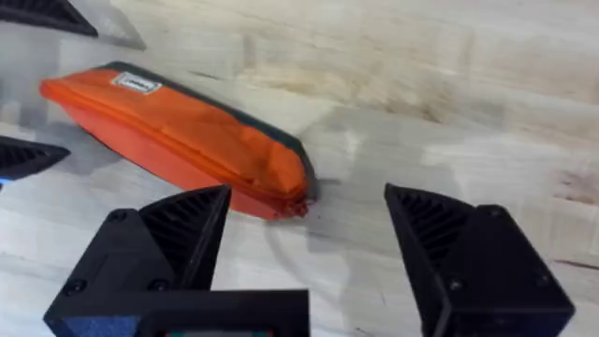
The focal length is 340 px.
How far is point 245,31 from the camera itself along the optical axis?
334 mm

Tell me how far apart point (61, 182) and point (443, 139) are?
0.392 m

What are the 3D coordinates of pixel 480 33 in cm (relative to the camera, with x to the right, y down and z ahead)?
(16.4, -12.2, 31.8)

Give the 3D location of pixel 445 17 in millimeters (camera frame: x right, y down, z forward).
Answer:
(132, -137, 319)

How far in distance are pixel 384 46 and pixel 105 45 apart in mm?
278

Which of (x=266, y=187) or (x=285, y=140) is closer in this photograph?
(x=266, y=187)

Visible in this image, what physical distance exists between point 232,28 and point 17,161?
0.687ft

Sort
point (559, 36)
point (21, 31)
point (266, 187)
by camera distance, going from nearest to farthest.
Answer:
point (266, 187) → point (559, 36) → point (21, 31)

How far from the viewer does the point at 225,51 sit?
0.337 metres

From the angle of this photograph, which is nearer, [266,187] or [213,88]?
[266,187]

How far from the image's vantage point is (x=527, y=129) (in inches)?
12.62

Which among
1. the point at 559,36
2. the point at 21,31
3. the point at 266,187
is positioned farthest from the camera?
the point at 21,31

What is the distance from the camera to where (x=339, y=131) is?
1.096 feet

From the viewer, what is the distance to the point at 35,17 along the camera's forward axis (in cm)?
26.3

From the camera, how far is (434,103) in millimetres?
325

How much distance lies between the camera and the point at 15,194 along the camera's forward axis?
0.364 metres

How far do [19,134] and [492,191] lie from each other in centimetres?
48.5

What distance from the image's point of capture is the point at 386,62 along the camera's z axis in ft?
1.070

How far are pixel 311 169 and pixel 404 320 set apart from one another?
0.582 feet

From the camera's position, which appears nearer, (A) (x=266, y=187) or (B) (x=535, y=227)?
(A) (x=266, y=187)

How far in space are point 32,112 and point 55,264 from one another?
0.163 meters

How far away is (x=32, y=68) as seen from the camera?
13.91 inches

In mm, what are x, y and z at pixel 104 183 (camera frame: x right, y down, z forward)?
(-208, 21, 356)
